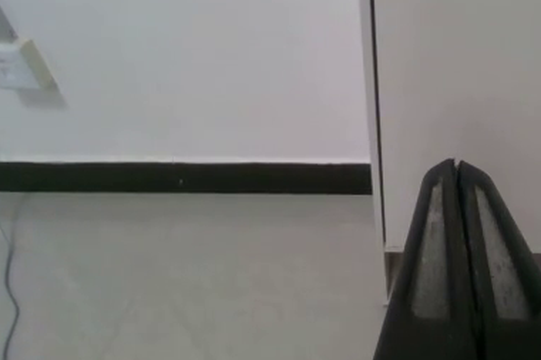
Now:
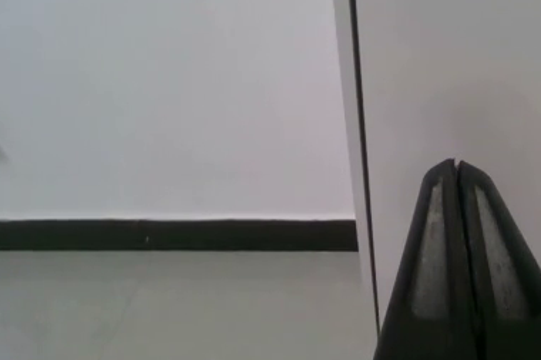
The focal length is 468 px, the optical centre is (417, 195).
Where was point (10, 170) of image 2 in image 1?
[68, 115]
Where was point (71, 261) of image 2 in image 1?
[114, 200]
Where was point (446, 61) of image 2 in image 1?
out of view
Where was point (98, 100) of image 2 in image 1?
[149, 50]
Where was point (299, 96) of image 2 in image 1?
[319, 46]
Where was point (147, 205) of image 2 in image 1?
[183, 149]
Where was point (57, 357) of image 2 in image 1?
[109, 274]
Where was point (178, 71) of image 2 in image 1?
[218, 24]
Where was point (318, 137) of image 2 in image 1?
[333, 84]
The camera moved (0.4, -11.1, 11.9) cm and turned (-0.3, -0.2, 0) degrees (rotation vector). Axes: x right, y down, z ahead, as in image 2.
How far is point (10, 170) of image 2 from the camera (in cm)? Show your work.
Same point in image 1: (68, 115)
Lens distortion: small
Corrected for the turn = (68, 115) rotated by (0.3, 0.2, 0) degrees = (70, 113)
Disparity in x = 70 - 10 = 60 px
Pixels from centre = 70 - 417 = -347 px
Depth = (focal length * move right - pixels from centre * move ahead) / disparity = (468 * 0.4 - (-347) * 11.9) / 60 = (187.2 - (-4129.3)) / 60 = 4316.5 / 60 = 71.9 cm
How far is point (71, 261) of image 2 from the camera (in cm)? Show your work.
Same point in image 1: (114, 200)
Lens distortion: small
Corrected for the turn = (114, 200) rotated by (0.3, 0.2, 0) degrees = (116, 198)
Disparity in y = 198 - 261 = -63 px
Pixels from centre = 198 - 195 = 3 px
Depth = (focal length * move down - pixels from centre * move ahead) / disparity = (468 * (-11.1) - 3 * 11.9) / (-63) = (-5194.8 - 35.7) / (-63) = -5230.5 / (-63) = 83.0 cm
